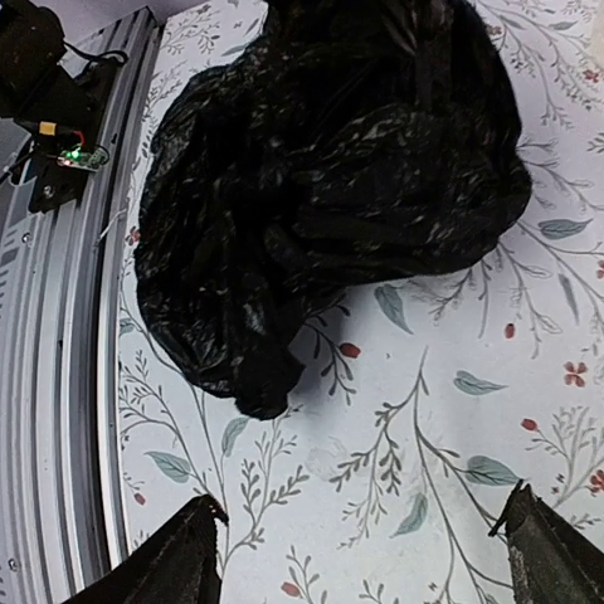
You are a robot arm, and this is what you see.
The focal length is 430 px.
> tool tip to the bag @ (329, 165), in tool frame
Left by 1.1 centimetres, up by 6.7 centimetres, forward by 9.7 centimetres.
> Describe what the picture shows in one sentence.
A crumpled black plastic bag lies on a white surface with a leaf and flower pattern, with a metal rail and a small lit circuit board on the left and dark gripper tips at the bottom.
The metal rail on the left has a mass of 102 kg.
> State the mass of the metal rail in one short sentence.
The metal rail has a mass of 102 kg.
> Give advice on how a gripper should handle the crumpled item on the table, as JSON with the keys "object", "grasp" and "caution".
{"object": "black plastic bag", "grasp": "pinch a gathered fold, such as the bunched end nearest the gripper, and lift slowly", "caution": "the thin plastic can tear or snag, and any contents are hidden"}
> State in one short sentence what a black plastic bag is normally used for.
It is normally used for holding rubbish or carrying things.
